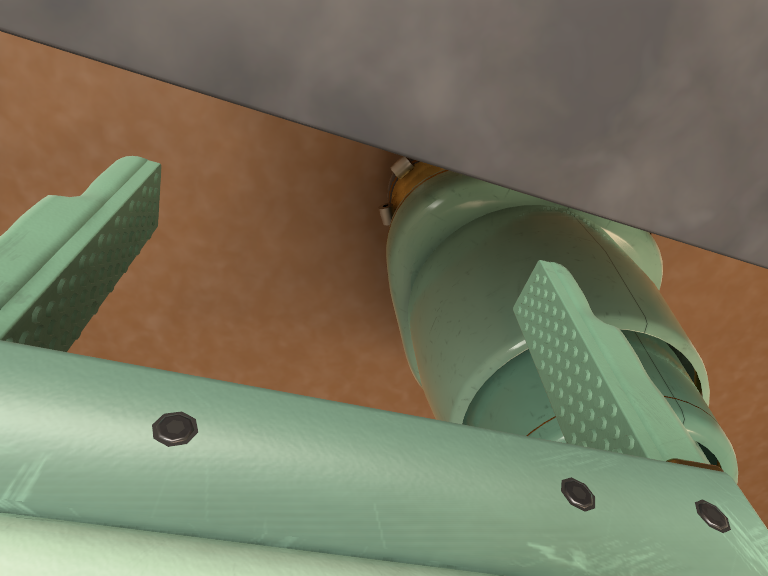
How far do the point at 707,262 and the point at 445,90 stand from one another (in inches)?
45.54

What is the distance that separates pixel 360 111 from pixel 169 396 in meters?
0.152

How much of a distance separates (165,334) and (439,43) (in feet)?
3.649

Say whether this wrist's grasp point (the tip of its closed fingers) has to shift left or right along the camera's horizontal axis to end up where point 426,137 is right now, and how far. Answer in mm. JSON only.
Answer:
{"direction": "right", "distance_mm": 25}

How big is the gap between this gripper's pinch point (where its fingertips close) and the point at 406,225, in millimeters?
633

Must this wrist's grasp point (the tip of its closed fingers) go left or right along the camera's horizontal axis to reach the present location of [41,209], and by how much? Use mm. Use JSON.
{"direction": "left", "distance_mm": 60}

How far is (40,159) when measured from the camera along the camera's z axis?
3.122 ft

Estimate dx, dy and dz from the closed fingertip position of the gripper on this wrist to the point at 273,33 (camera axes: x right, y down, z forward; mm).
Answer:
(-29, -74, 23)

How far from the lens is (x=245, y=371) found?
1208 mm

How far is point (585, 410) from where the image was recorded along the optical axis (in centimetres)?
11.8

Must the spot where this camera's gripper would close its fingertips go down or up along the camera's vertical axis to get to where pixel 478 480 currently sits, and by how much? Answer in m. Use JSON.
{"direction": "down", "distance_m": 0.037}

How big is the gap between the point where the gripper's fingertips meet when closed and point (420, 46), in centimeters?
7.9

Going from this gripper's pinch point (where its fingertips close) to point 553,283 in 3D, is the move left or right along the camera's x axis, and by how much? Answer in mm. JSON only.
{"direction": "right", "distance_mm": 57}

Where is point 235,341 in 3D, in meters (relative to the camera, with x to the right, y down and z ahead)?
(-0.339, 0.122, 1.166)

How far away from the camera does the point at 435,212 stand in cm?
76.2

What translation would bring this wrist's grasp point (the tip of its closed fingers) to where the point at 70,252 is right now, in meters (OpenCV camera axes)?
(-0.050, 0.007, -0.056)

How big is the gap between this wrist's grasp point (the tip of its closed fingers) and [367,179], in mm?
868

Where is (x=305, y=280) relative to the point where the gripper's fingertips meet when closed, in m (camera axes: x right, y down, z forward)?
(-0.160, -0.003, 0.946)

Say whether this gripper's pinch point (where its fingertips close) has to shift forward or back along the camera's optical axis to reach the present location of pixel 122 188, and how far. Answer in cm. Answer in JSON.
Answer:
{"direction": "back", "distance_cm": 3.2}

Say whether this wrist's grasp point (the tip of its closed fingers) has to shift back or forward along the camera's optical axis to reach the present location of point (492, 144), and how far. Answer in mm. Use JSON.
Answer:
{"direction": "forward", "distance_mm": 45}
